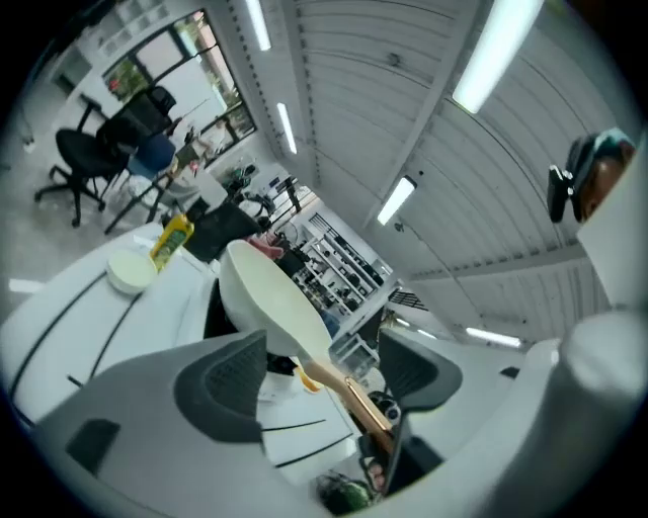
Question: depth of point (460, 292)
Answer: 2.39 meters

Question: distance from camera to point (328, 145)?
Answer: 2.59 meters

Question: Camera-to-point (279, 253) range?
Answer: 2.76 meters

